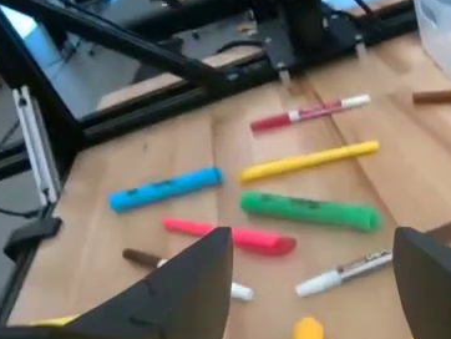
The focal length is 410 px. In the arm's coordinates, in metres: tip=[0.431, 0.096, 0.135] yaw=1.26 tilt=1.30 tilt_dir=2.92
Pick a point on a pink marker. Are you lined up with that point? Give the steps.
Pink marker: pixel (259, 242)
Going straight down, the gripper lands: below the image
Gap right in the image ≈ -0.068 m
Gap up in the image ≈ 0.144 m
Image right, in the arm's axes = (cos(yaw), sin(yaw)) = (cos(1.26), sin(1.26)) = (0.306, 0.952)
Image up, in the arm's axes = (-sin(yaw), cos(yaw)) = (-0.952, 0.306)
Move = gap right × image right + gap up × image up = -0.068 × (0.306, 0.952) + 0.144 × (-0.952, 0.306) = (-0.158, -0.021) m
Target = tip + move = (0.431, 0.096) + (-0.158, -0.021) = (0.273, 0.075) m
Distance to move = √((-0.158)² + (-0.021)²) = 0.159 m
Lined up (within 0.02 m)? 0.159 ≥ 0.02, so no
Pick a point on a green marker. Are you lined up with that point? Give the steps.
Green marker: pixel (310, 210)
Going straight down, the gripper lands: below the image
Gap right in the image ≈ -0.025 m
Gap up in the image ≈ 0.163 m
Image right, in the arm's axes = (cos(yaw), sin(yaw)) = (cos(1.26), sin(1.26)) = (0.306, 0.952)
Image up, in the arm's axes = (-sin(yaw), cos(yaw)) = (-0.952, 0.306)
Move = gap right × image right + gap up × image up = -0.025 × (0.306, 0.952) + 0.163 × (-0.952, 0.306) = (-0.163, 0.026) m
Target = tip + move = (0.431, 0.096) + (-0.163, 0.026) = (0.268, 0.122) m
Distance to move = √((-0.163)² + 0.026²) = 0.165 m
Lined up (within 0.02 m)? 0.165 ≥ 0.02, so no
